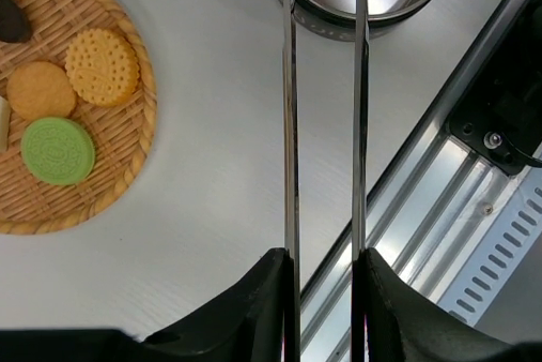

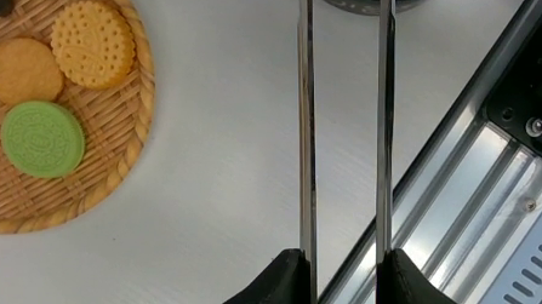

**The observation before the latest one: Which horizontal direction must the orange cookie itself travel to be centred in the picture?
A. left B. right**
B

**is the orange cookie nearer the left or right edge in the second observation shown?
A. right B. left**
B

